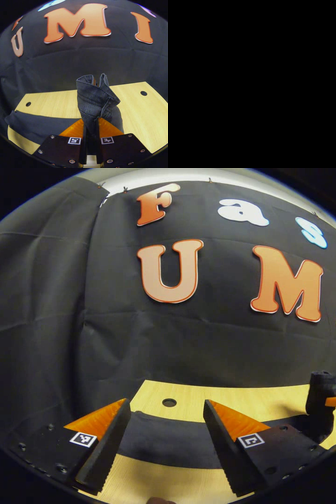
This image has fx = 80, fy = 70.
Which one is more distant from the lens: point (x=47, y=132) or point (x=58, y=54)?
point (x=58, y=54)

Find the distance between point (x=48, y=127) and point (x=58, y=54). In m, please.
0.435

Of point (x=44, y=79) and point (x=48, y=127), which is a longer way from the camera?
point (x=44, y=79)

